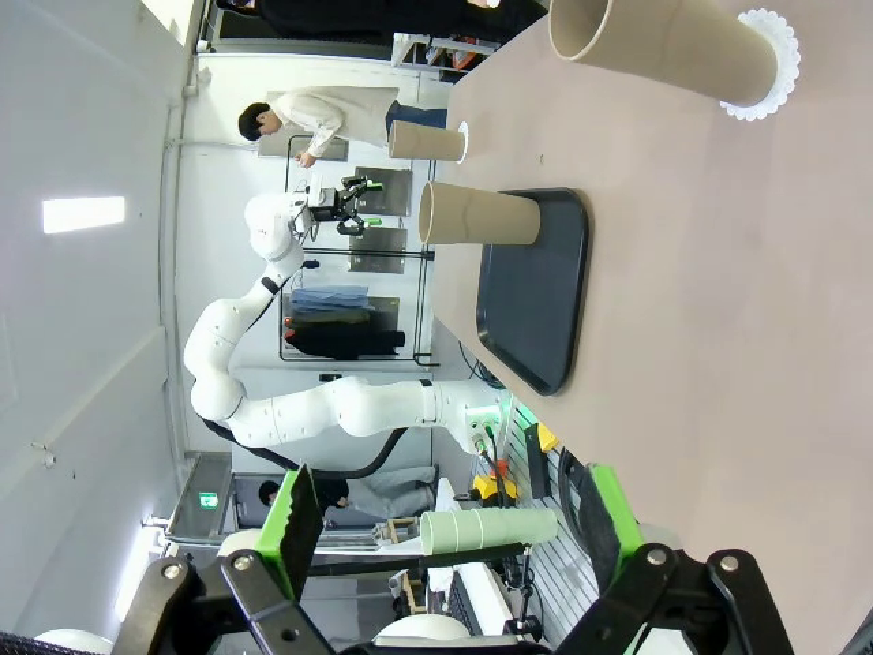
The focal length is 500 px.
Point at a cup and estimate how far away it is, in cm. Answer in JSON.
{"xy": [456, 214], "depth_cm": 62.3}
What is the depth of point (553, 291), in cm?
63.0
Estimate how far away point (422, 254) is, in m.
4.479
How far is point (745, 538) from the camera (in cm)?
30.6
